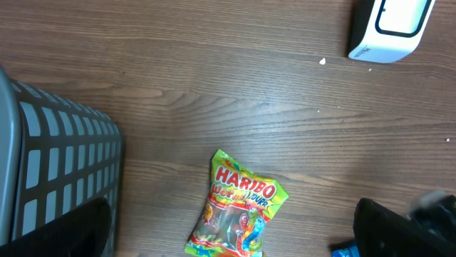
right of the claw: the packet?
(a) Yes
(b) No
(a)
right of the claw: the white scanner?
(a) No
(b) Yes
(b)
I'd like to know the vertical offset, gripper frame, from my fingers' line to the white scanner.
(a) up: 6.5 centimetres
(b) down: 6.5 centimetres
(a)
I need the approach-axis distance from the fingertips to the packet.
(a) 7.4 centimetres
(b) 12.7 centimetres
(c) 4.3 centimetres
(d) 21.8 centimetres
(d)
